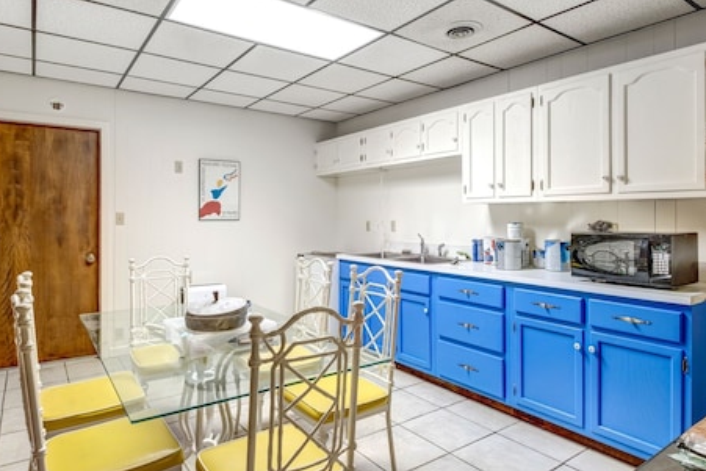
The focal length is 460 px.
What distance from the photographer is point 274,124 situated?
197 inches

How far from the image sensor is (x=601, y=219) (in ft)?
10.3

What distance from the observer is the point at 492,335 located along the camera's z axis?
3166 mm

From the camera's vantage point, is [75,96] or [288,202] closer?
[75,96]

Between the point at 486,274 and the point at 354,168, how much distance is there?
2.06m

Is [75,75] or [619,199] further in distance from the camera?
[75,75]

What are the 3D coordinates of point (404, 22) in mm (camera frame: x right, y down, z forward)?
(299, -1257, 2747)

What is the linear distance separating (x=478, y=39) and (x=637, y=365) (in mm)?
2114

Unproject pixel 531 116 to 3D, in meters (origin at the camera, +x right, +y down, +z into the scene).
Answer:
(1.17, -0.79, 3.13)

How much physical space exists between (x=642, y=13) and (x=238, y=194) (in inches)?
142

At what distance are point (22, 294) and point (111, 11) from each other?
1.68m

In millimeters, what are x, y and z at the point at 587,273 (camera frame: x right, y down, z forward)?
(1355, 217, 2780)

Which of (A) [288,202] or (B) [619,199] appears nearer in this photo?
(B) [619,199]

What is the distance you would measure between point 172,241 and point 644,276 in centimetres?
373

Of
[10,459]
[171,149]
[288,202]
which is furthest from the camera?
[288,202]

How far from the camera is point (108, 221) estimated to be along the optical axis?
4.02 metres

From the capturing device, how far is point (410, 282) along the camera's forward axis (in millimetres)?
3735

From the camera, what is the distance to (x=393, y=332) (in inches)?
90.8

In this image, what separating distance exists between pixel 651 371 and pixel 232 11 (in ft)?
9.67

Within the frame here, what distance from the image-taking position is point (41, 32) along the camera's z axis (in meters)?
2.78

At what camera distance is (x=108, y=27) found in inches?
107

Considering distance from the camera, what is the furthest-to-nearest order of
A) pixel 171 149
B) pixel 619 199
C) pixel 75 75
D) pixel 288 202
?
1. pixel 288 202
2. pixel 171 149
3. pixel 75 75
4. pixel 619 199

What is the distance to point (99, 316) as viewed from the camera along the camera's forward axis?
2.90 metres
